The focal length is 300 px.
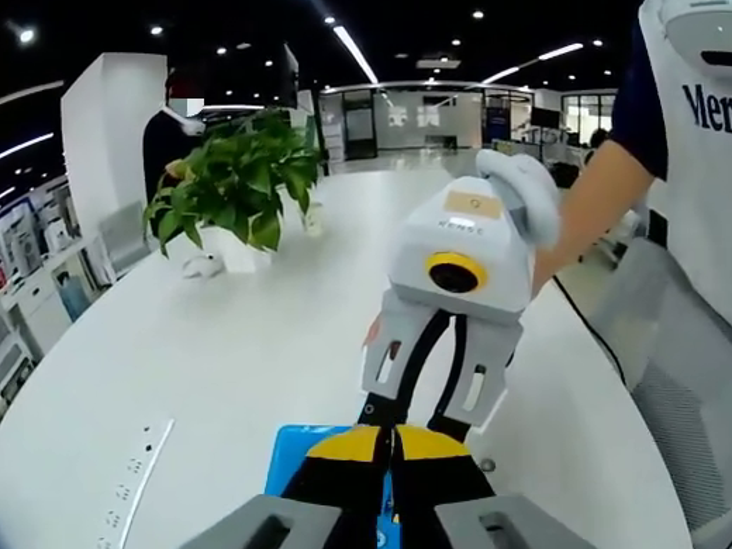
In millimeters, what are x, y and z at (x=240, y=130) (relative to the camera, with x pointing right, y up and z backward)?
(-263, 300, -526)

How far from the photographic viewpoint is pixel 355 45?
12.742 feet

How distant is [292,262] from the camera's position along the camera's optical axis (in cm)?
66.1

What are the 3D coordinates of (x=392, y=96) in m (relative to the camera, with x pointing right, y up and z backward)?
(0.517, 4.021, -5.829)

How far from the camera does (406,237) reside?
0.429 ft

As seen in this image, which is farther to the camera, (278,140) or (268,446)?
(278,140)

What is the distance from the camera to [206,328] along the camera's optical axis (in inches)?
18.28

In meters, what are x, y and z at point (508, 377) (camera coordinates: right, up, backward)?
(0.169, -0.122, -0.309)

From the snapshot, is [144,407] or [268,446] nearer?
[268,446]

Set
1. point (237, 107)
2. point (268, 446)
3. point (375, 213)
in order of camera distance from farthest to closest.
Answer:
point (237, 107) → point (375, 213) → point (268, 446)

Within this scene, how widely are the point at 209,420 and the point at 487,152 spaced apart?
1.253 feet

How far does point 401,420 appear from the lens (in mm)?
151

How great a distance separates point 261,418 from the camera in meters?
0.296

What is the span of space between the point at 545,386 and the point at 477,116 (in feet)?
22.619

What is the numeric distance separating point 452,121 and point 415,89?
110.8 centimetres

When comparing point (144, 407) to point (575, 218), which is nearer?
point (575, 218)

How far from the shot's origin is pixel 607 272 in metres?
1.863

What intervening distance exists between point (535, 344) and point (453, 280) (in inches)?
11.94

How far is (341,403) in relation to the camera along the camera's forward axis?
31.1 cm

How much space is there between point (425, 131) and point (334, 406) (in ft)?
22.266

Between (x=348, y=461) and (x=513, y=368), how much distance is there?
1.025 ft

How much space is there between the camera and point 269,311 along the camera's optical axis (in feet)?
1.619

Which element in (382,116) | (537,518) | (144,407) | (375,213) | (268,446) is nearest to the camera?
(537,518)
